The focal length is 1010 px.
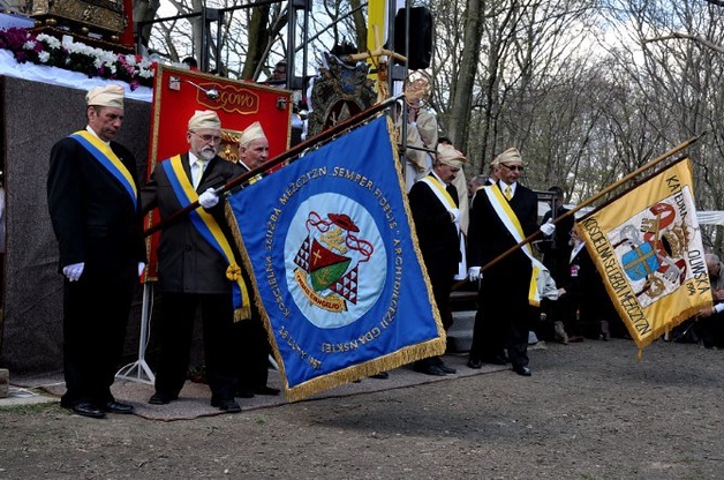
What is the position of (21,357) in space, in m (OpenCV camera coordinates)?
(-2.43, 0.83, 7.25)

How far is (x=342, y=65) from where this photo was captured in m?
9.46

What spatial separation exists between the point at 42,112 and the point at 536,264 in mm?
4372

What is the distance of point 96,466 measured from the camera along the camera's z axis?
499 centimetres

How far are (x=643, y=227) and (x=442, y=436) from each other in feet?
11.7

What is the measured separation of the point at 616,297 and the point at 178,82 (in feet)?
13.5

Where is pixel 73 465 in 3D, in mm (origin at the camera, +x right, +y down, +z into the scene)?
(-1418, 1107, 4982)

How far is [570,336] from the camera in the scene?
12.4 m

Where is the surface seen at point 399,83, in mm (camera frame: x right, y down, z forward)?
(351, -1462, 9507)

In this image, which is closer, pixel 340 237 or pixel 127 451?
pixel 127 451

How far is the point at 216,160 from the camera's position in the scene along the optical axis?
268 inches

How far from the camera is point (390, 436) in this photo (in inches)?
239

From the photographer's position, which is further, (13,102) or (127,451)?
(13,102)

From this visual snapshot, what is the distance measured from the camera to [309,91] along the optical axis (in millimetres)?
9609

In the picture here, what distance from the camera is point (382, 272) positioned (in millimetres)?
6466

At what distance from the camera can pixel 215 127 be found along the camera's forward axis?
6.80 m

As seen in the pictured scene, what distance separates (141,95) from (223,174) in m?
1.90

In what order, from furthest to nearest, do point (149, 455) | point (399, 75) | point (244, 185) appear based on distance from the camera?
point (399, 75)
point (244, 185)
point (149, 455)

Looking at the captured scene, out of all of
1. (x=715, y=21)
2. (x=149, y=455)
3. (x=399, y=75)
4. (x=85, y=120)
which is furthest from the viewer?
(x=715, y=21)

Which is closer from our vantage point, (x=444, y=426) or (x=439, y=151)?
(x=444, y=426)

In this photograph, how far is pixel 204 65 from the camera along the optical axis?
10.3 metres

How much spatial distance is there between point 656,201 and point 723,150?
1636 centimetres

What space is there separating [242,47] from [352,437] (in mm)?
22648
